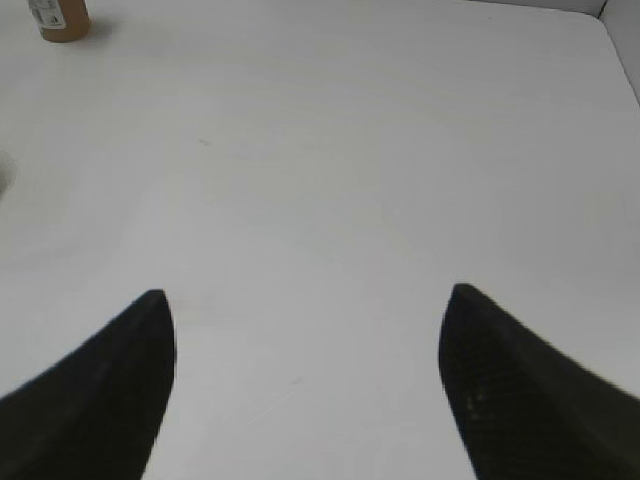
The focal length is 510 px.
The depth at the spot at pixel (551, 217) is 0.41 m.
From where the picture was taken, the spot at pixel (47, 441) is about 0.06 m away.
In this image, the depth of the spot at pixel (522, 22) is roughly 0.56 m.
